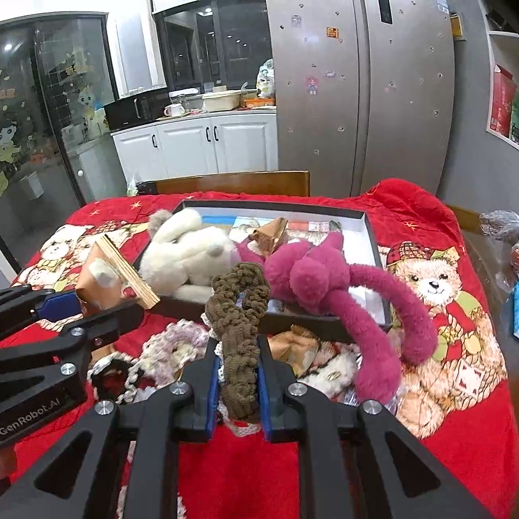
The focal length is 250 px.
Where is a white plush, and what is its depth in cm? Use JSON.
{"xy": [182, 253], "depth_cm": 24.4}
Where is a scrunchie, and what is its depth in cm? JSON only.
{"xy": [233, 323], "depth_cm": 11.0}
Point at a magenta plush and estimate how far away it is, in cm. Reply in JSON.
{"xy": [304, 274], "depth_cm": 18.4}
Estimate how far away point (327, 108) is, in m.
0.85
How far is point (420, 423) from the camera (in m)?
0.15
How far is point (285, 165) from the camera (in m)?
1.13
